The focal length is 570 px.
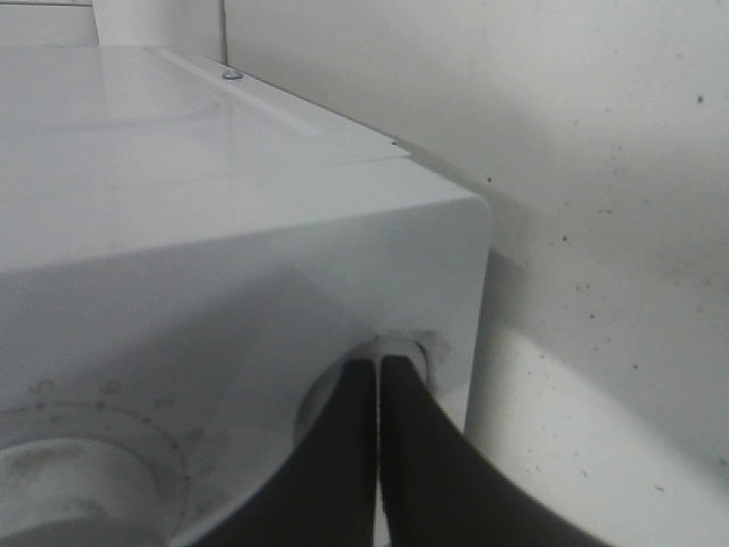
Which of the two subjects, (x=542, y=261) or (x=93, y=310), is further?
(x=542, y=261)

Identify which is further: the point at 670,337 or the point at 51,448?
the point at 670,337

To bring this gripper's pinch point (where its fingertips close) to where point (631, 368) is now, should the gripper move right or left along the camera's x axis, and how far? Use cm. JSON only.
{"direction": "right", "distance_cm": 5.0}

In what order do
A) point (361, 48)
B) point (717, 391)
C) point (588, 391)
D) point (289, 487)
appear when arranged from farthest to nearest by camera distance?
point (361, 48) > point (588, 391) > point (717, 391) > point (289, 487)

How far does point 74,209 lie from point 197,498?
0.057 meters

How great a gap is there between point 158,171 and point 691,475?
121 mm

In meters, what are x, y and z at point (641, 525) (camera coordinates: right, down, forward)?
(0.059, 0.058, 0.122)

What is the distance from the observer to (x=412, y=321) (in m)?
0.118

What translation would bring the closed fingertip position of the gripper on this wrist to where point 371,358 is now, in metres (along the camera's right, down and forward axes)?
(-0.003, -0.017, 0.000)

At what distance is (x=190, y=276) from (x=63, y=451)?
0.105 feet

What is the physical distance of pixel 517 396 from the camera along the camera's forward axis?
0.150 meters

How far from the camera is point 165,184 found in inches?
4.38

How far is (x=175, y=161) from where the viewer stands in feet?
0.409

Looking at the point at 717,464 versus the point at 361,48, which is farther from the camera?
the point at 361,48

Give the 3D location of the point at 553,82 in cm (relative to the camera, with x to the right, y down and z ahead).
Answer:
(4.1, -3.7, 12.5)

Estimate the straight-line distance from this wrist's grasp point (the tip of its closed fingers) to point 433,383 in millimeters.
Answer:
19

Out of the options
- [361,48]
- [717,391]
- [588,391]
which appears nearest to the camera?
[717,391]

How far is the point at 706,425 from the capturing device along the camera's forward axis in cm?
10.6

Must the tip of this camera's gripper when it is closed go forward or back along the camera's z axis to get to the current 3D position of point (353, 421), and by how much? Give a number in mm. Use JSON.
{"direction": "back", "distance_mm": 25}

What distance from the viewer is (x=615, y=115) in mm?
113

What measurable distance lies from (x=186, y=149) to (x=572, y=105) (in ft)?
0.285

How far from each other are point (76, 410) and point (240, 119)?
103mm

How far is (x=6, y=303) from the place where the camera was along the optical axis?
7.9 centimetres

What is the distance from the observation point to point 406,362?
0.115 m

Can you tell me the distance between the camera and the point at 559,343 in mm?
134

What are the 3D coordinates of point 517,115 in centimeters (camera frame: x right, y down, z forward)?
(3.6, -3.2, 13.5)
